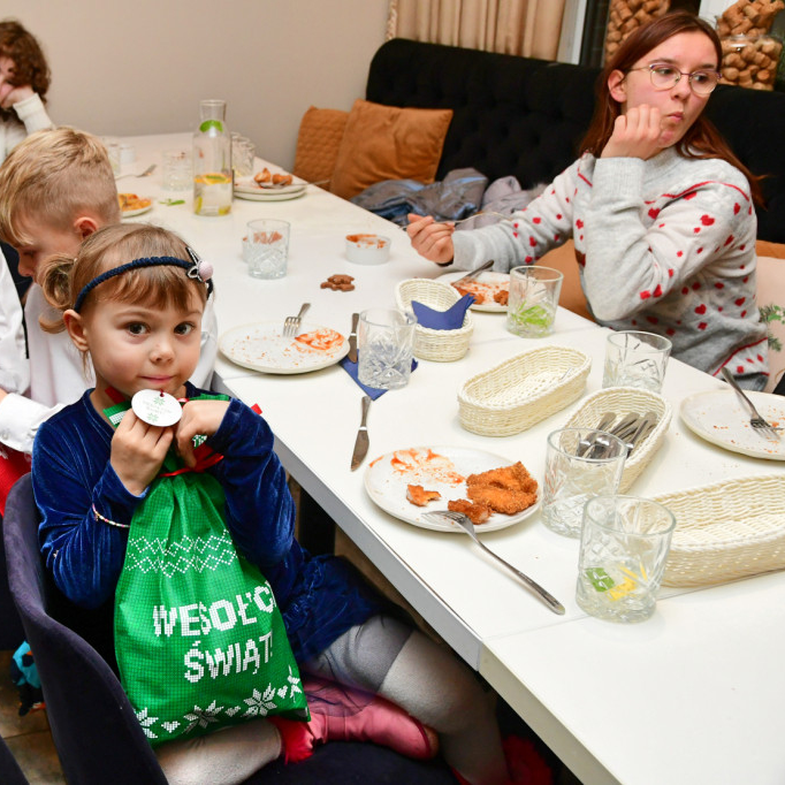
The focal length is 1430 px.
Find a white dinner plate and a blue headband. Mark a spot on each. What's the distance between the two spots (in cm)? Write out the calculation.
White dinner plate: pixel (433, 478), depth ≈ 176.1 cm
Blue headband: pixel (155, 261), depth ≈ 159.3 cm
Gap in the image plane ≈ 42.1 cm
Depth gap = 176.1 − 159.3 = 16.8 cm
Straight-line distance = √(gap in the image plane² + depth gap²) = √(42.1² + 16.8²) = 45.3 cm
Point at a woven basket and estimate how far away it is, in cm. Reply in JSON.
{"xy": [523, 390], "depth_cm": 200.3}
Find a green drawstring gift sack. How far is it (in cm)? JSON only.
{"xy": [197, 616], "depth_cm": 155.8}
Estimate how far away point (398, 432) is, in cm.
189.1
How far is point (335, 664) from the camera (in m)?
1.74
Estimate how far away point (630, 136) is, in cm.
222.1
